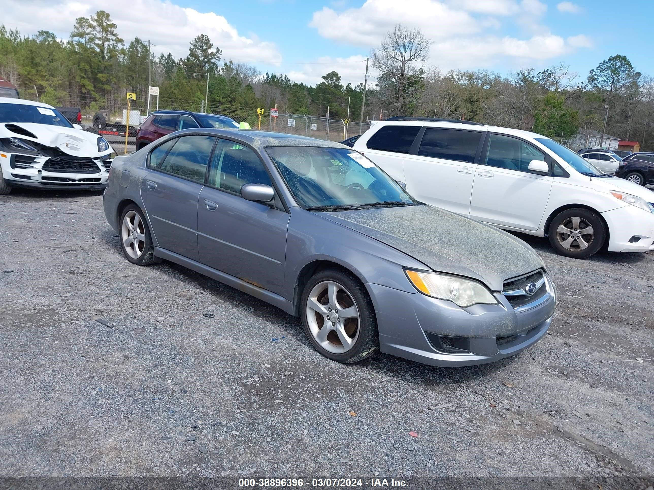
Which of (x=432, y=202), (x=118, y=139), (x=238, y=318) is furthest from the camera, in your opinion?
(x=118, y=139)

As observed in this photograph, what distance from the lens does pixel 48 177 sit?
28.1 feet

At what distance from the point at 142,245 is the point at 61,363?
2.17 m

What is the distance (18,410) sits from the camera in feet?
9.13

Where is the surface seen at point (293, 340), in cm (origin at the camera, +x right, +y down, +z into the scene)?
(-26, 74, 396)

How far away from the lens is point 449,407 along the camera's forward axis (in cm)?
319

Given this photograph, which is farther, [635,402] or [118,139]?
[118,139]

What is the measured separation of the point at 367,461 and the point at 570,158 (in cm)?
663

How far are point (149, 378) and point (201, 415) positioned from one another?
1.82 feet

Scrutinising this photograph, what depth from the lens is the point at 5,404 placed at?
9.27 ft

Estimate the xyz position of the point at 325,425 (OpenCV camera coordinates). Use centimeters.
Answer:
(-1, 101, 288)

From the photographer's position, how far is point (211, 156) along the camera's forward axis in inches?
183

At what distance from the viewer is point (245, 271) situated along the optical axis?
419 cm

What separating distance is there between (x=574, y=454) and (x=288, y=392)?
65.0 inches

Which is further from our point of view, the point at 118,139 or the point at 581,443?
the point at 118,139

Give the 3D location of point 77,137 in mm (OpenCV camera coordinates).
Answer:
(-4467, -1928, 9188)

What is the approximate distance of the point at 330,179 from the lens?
14.5ft

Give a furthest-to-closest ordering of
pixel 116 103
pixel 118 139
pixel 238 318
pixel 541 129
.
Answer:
pixel 116 103 → pixel 541 129 → pixel 118 139 → pixel 238 318

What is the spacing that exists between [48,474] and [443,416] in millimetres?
2100

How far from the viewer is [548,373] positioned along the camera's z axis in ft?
12.4

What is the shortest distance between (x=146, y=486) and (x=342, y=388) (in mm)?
1360

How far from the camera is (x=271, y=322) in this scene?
429 cm
